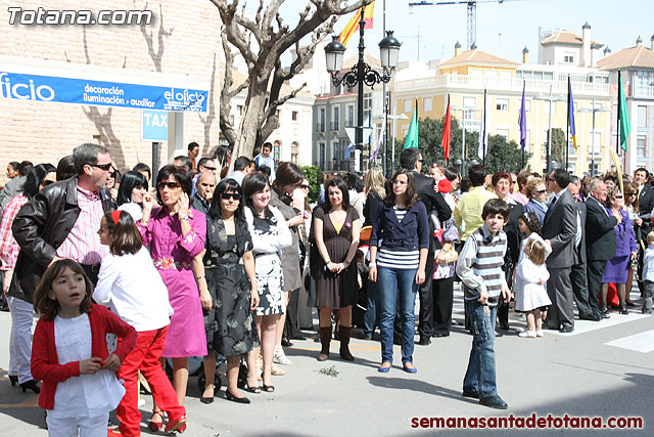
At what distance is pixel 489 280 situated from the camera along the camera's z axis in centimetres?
708

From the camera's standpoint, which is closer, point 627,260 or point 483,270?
point 483,270

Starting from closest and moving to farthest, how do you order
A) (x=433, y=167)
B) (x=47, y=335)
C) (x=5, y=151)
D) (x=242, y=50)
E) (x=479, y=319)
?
(x=47, y=335) → (x=479, y=319) → (x=433, y=167) → (x=5, y=151) → (x=242, y=50)

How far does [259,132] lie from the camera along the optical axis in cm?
2075

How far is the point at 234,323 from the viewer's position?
6570 millimetres

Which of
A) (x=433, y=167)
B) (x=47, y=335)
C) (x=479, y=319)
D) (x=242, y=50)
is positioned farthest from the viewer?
(x=242, y=50)

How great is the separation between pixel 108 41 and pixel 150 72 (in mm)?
1033

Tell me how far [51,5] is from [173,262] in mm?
11449

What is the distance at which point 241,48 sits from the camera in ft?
62.3

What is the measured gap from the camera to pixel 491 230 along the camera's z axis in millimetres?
7211

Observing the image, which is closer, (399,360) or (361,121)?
(399,360)

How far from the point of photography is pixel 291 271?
27.7ft

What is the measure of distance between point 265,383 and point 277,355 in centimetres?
118

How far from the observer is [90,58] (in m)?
16.4

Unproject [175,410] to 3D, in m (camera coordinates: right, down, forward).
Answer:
(-1.10, 1.39, 5.81)

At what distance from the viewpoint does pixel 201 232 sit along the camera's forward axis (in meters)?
6.20

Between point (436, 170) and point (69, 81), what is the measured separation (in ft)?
27.0

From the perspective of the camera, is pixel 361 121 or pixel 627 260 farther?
pixel 361 121

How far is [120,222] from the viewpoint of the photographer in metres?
5.66

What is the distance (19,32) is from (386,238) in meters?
10.5

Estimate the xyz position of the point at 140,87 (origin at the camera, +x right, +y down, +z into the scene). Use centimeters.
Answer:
(-374, -262, 1611)

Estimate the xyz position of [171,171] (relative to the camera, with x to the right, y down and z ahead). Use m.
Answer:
(-1.19, -0.36, 6.15)

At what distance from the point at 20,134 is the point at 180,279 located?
10940 mm
